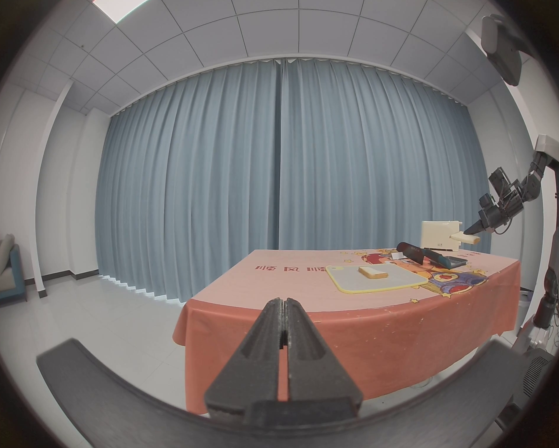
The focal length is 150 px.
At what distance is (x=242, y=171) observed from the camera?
132.3 cm

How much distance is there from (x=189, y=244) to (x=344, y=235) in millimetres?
1446

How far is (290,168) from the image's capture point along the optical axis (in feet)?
4.204

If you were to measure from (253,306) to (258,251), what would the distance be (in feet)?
1.661

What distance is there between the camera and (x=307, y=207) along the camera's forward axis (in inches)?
49.82

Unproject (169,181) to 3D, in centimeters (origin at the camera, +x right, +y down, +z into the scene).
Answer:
(-118.2, -45.4, 138.4)

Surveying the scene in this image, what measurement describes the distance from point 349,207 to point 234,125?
1320 millimetres

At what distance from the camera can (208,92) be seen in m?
1.334

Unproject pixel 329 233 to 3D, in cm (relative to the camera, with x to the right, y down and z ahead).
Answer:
(42.4, 7.8, 124.8)

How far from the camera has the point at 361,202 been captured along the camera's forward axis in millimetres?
1237

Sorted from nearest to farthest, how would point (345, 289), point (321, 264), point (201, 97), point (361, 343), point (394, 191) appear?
point (361, 343) → point (345, 289) → point (321, 264) → point (394, 191) → point (201, 97)

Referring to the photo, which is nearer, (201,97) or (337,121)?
(337,121)

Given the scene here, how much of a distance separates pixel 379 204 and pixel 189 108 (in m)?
2.272

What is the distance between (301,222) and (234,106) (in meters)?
1.352

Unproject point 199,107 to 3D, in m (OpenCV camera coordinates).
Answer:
(-0.907, -1.329, 1.352)

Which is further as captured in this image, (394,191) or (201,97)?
(201,97)

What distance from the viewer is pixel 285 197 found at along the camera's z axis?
1268 mm

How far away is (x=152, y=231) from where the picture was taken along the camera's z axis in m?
1.414

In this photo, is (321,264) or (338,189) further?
(338,189)

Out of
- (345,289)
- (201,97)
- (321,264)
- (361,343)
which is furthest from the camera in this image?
(201,97)

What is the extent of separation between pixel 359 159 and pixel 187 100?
80.87 inches

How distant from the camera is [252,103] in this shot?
4.193ft

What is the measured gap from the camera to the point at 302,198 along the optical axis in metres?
1.271
